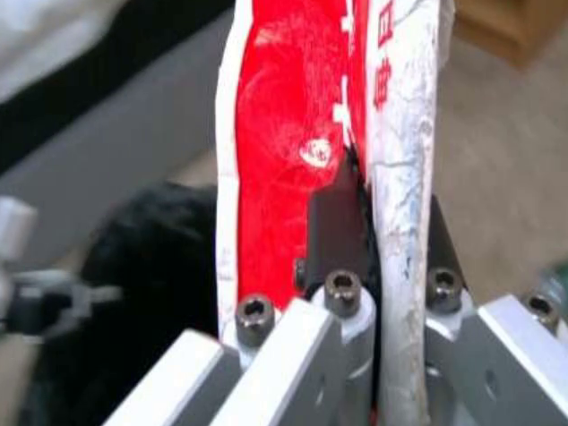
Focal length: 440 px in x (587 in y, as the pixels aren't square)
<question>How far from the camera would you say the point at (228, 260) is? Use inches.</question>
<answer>Its depth is about 6 inches.</answer>
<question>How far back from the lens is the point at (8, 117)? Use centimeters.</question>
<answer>77 centimeters from the camera.</answer>
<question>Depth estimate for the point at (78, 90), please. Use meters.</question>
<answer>0.83 meters.</answer>
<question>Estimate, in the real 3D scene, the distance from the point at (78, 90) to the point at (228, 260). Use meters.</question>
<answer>Roughly 0.79 meters in a straight line.</answer>
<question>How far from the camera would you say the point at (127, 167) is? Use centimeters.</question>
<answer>Estimated at 92 centimeters.</answer>
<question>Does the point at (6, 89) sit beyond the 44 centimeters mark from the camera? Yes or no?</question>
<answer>Yes.</answer>
